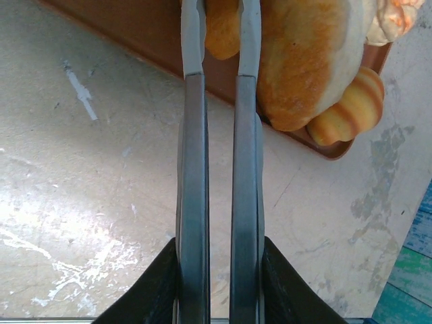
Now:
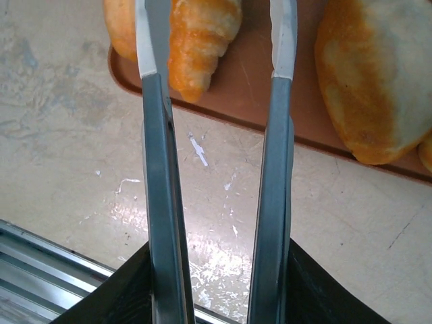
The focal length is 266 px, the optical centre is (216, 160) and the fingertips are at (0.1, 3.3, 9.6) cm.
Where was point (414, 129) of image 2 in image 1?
[328, 102]
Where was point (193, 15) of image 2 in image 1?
out of view
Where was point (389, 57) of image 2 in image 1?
[344, 23]
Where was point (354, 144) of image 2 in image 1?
[278, 110]
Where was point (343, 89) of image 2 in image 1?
[289, 46]
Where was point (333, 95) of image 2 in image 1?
[274, 51]
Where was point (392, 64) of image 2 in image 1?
[344, 32]
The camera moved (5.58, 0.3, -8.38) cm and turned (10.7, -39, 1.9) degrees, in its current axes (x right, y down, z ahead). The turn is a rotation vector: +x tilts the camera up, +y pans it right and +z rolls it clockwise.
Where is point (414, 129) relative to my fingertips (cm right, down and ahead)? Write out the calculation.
In image 1: (328, 102)
Lens distortion: small
With the camera's turn undone = (328, 102) rotated by (-10.7, 39, -1.9) degrees = (691, 115)
Disparity in x = 691 - 414 = 277 px
Pixels from centre = 691 - 216 = 475 px
Depth = (focal length × move right - pixels from centre × move ahead) / disparity = (266 × 5.58 - 475 × (-8.38)) / 277 = (1484.28 - (-3980.5)) / 277 = 5464.78 / 277 = 19.7 cm
Right of the camera ≈ 14.9 cm
Down from the camera ≈ -2.3 cm
Offset = (right, down, depth) - fingertips = (14.9, -2.3, 19.7) - (0.1, 3.3, 9.6) = (14.8, -5.6, 10.1) cm
Between the fingers? no
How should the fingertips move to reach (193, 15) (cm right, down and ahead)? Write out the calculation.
In image 1: out of view, so can't triangulate
Depth ≈ 19.9 cm
Right of the camera ≈ -1.7 cm
Down from the camera ≈ -11.0 cm
Offset = (right, down, depth) - fingertips = (-1.7, -11.0, 19.9) - (0.1, 3.3, 9.6) = (-1.8, -14.3, 10.3) cm
Between the fingers? no
